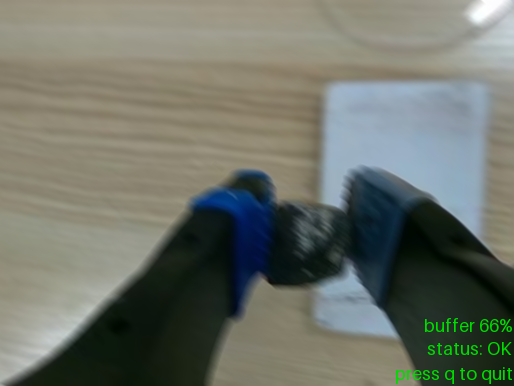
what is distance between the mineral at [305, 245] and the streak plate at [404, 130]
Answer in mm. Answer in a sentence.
That's roughly 73mm.
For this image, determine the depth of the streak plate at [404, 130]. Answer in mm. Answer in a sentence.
It's about 170mm away.
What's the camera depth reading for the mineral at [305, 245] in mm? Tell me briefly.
Depth: 126mm.
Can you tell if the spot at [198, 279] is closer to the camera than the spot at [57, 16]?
yep
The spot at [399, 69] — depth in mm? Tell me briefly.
Around 184mm.
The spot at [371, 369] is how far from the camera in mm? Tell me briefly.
Around 186mm.
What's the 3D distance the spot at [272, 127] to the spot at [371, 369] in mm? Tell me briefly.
Somewhere around 110mm.
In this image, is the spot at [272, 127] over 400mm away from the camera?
nope
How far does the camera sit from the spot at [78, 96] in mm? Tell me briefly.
Depth: 225mm.
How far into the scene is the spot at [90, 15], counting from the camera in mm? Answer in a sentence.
It's roughly 224mm from the lens.
